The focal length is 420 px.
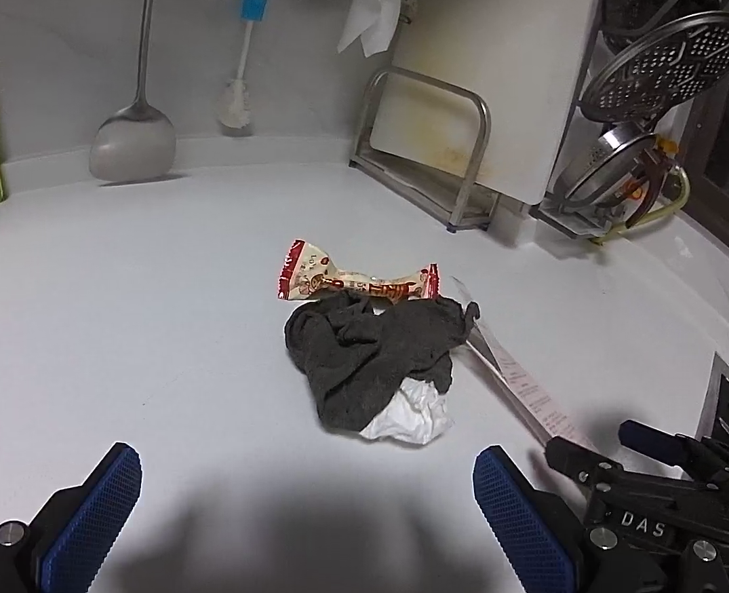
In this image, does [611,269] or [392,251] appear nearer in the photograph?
[392,251]

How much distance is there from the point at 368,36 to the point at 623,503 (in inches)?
20.07

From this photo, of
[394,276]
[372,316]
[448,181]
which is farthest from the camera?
[448,181]

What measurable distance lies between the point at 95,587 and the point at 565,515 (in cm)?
16.9

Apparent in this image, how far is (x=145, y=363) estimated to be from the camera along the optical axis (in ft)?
0.70

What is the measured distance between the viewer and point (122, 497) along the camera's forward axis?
0.281 feet

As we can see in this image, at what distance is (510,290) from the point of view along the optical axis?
0.42 metres

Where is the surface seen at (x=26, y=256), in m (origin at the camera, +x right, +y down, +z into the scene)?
(-0.276, -0.041, 0.260)

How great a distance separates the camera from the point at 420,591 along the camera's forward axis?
15.2 centimetres

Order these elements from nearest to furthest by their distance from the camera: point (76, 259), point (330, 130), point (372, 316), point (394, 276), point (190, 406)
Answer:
point (190, 406) < point (372, 316) < point (76, 259) < point (394, 276) < point (330, 130)

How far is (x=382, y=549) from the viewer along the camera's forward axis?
6.52 inches

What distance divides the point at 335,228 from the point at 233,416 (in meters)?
0.26

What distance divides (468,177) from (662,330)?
35.1 cm

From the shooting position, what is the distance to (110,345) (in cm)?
21.7

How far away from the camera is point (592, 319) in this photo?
428 millimetres

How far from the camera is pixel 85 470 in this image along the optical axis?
150 mm

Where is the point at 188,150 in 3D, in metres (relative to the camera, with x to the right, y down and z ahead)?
(-0.211, -0.185, 0.461)

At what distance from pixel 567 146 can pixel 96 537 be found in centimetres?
57.5

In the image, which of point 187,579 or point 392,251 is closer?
point 187,579

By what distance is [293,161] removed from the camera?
56.8cm

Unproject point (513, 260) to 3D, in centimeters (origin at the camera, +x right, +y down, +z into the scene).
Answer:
(18.4, -4.6, 48.8)

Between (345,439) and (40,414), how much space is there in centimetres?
16.8

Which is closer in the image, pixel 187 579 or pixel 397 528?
pixel 187 579
